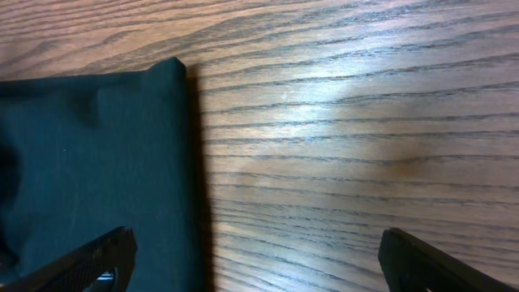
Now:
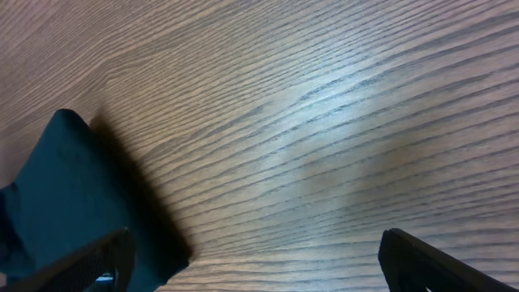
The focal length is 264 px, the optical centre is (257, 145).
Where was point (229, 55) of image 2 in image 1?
out of view
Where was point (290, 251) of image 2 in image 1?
hidden
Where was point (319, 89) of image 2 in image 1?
out of view
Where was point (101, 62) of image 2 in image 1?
out of view
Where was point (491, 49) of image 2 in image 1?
out of view
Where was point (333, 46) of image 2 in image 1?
out of view
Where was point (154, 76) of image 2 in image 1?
out of view
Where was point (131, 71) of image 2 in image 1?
out of view
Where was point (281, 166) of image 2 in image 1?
[471, 121]
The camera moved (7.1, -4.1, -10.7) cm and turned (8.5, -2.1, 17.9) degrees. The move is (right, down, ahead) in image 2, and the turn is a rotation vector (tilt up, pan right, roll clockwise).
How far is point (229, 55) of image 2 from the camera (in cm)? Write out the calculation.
In image 1: out of view, so can't triangulate
Depth ≈ 22.5 cm
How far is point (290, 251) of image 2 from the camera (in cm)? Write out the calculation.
In image 1: hidden, so can't triangulate
Depth ≈ 22.3 cm
